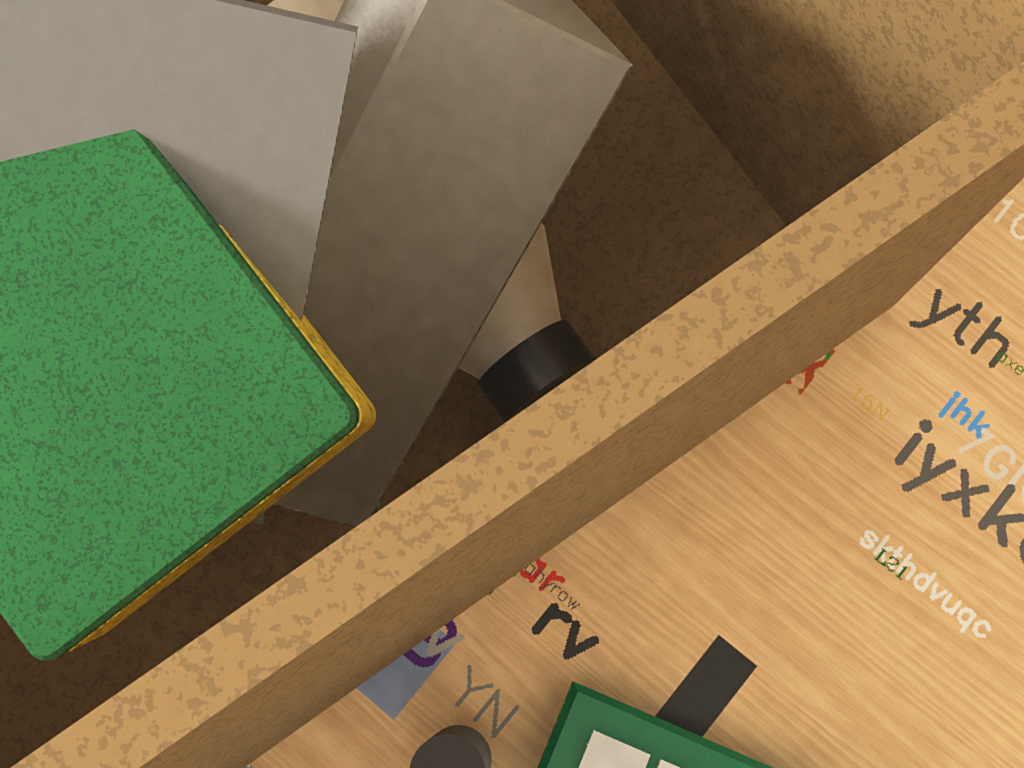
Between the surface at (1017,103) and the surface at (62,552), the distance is 18 cm.
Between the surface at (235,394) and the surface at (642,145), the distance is 20 cm.
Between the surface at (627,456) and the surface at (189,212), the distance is 10 cm.
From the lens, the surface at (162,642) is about 39 cm away.
